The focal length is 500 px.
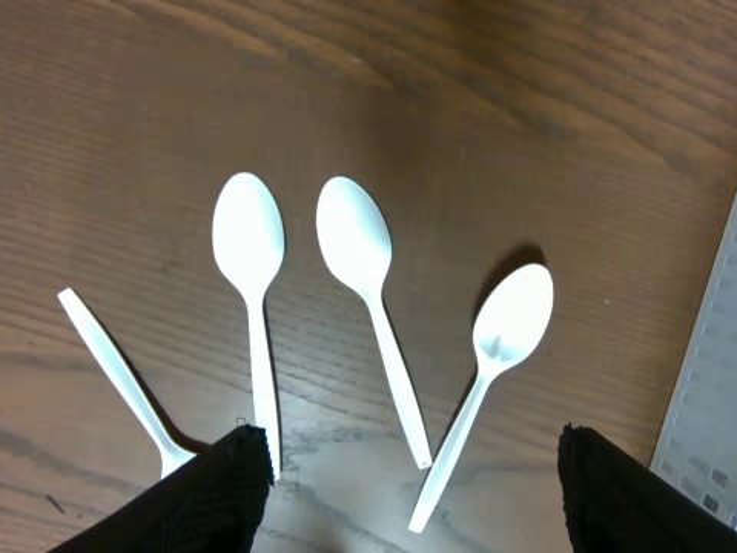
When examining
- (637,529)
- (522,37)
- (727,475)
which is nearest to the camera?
(637,529)

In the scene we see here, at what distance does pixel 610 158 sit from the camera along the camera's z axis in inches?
10.61

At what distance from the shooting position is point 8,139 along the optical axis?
0.271 m

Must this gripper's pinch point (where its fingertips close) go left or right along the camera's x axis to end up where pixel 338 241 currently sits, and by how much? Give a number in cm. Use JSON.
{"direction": "left", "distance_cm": 2.2}

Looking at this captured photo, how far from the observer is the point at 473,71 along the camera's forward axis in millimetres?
266

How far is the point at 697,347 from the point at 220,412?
0.894 feet

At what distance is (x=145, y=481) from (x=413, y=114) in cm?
25.1

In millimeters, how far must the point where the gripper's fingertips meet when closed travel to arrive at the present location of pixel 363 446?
199

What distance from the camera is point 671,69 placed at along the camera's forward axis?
265 mm

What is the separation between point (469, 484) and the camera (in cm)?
28.5

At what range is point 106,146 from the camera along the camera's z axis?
27.1cm

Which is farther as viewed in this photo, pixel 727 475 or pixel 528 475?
pixel 528 475

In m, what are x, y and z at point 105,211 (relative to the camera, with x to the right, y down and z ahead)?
(-0.138, -0.034, 0.274)

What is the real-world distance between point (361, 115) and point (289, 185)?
54 mm

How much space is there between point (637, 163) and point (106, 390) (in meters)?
0.320

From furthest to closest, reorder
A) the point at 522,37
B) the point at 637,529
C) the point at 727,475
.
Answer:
1. the point at 522,37
2. the point at 727,475
3. the point at 637,529

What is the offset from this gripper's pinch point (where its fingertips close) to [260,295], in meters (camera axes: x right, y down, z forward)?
(-0.065, -0.024, 0.180)

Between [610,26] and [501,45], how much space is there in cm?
6.2

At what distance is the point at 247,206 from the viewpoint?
270 mm

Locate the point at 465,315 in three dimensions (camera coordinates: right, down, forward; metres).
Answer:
(0.055, 0.022, 0.277)

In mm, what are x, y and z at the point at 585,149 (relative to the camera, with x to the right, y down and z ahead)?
(121, -71, 269)

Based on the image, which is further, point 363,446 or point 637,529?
point 363,446

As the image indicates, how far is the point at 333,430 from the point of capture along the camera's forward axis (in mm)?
283

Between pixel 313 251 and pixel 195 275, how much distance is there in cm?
6.5

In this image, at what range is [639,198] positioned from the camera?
27.1 cm

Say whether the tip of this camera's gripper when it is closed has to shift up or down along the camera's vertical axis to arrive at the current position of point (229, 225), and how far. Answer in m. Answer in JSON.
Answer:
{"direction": "up", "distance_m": 0.061}

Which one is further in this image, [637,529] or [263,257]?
[263,257]
